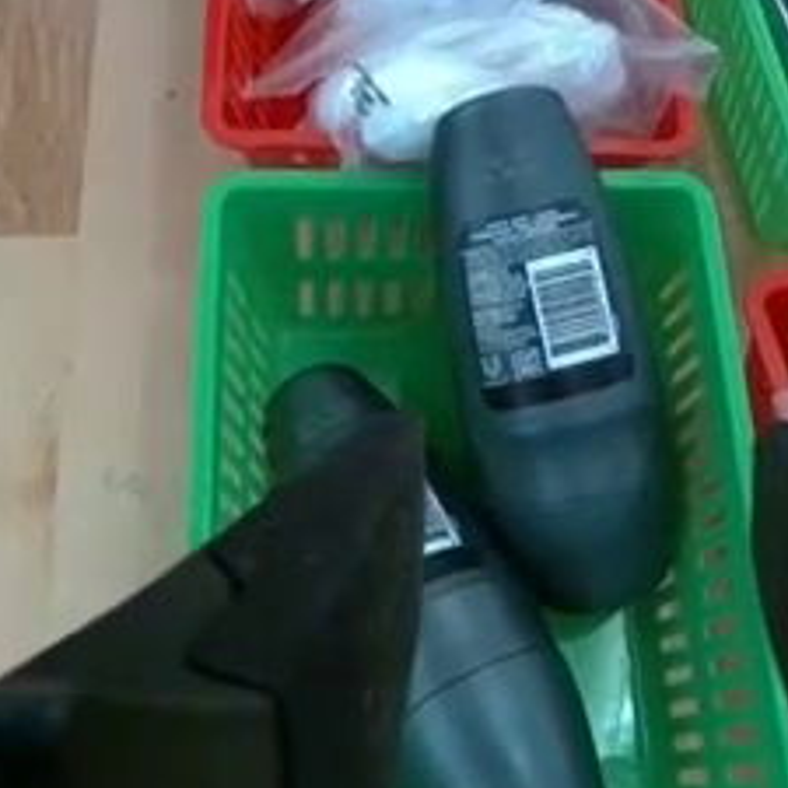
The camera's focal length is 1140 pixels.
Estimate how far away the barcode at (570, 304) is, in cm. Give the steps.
Real size: about 2.3 cm
Edges: (559, 253), (584, 362)
Size in pixels = sqrt((584 - 559)^2 + (362 - 253)^2) = 112 px
Distance from the camera = focal length * real size / size in pixels = 1140 * 2.3 / 112 = 23.4 cm
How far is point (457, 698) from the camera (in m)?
0.218
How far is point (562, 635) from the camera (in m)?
0.262
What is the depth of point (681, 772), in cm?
24.6
